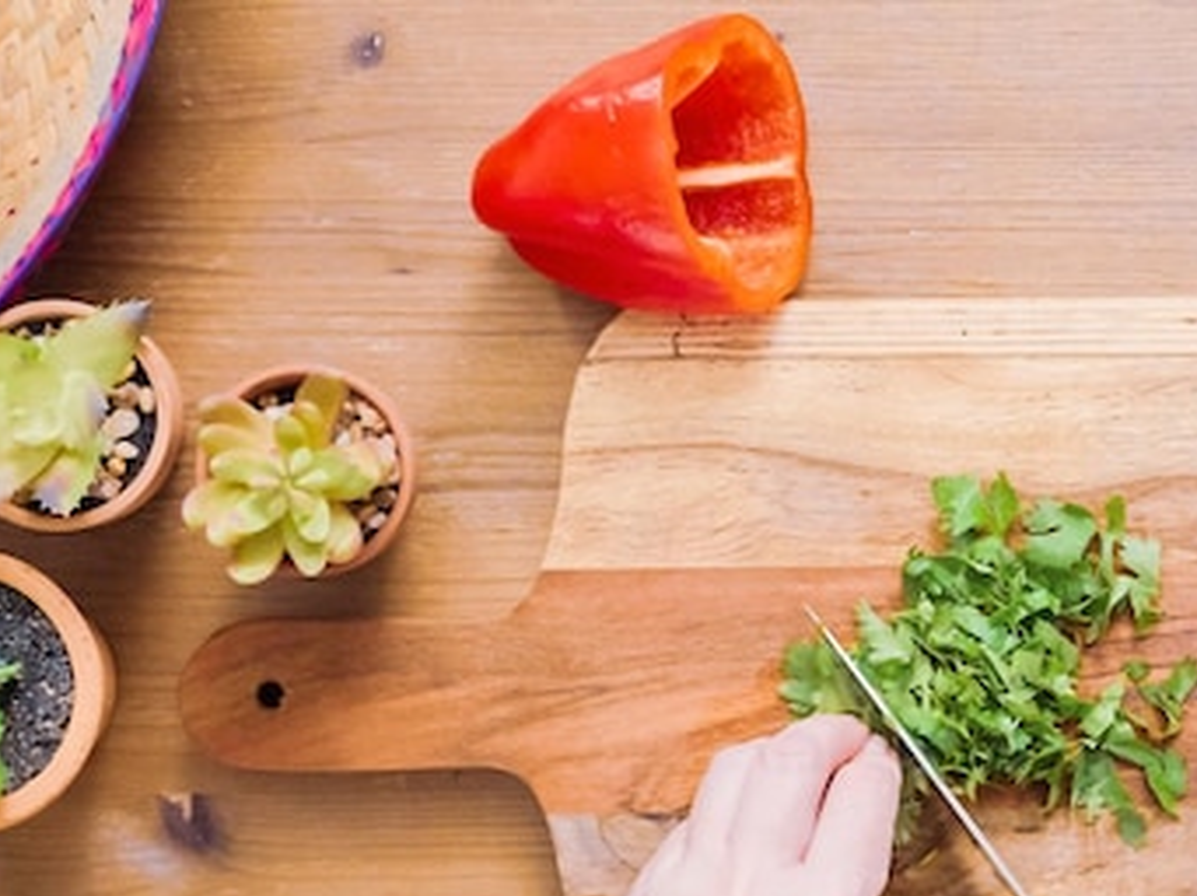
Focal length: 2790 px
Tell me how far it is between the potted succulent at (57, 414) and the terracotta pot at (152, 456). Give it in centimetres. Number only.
5
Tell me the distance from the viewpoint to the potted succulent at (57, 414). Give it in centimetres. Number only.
82
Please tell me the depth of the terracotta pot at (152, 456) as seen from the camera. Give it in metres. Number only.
0.86
